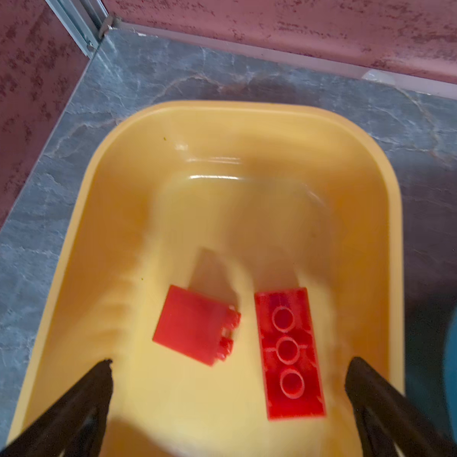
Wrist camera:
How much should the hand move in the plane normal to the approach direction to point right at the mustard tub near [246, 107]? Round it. Go 1 centimeter right and 8 centimeters up.
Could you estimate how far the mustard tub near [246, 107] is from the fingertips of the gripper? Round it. Around 12 centimeters, I'd say.
